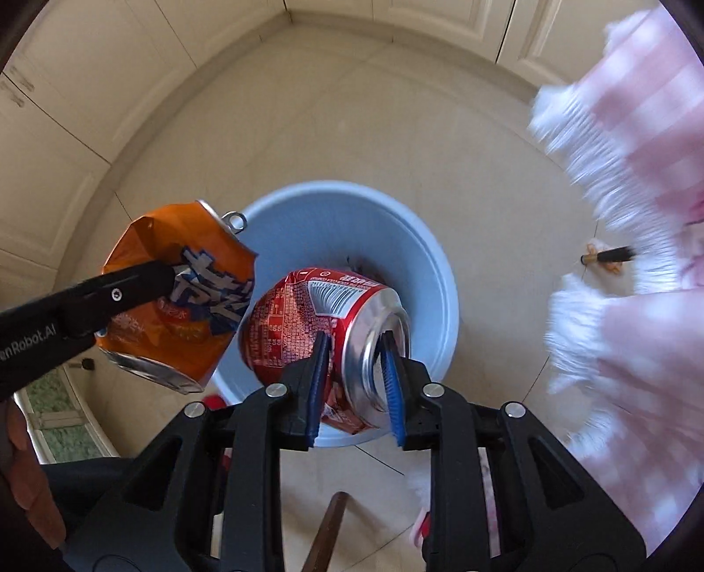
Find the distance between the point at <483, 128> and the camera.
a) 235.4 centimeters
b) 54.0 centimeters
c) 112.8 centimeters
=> b
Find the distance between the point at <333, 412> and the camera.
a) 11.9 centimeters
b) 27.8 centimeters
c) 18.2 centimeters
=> a
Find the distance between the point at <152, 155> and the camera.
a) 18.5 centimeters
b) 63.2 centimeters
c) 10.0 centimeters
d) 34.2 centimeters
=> b
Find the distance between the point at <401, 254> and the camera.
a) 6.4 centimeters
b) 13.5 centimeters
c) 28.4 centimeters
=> c
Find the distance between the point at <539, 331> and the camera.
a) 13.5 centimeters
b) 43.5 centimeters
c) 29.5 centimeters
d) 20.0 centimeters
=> b
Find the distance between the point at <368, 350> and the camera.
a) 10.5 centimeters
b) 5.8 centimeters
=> a
